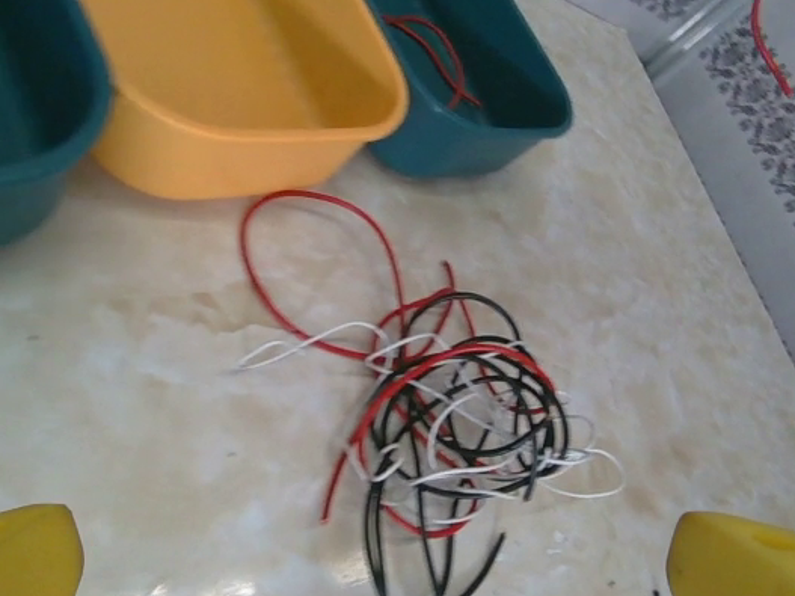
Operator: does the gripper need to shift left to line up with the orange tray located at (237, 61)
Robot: Yes.
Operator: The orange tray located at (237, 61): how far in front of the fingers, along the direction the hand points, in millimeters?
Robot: 305
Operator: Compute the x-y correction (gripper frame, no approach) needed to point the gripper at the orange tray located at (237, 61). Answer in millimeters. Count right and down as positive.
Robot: [-80, -57]
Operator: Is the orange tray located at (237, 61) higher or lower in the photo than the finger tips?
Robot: Higher.
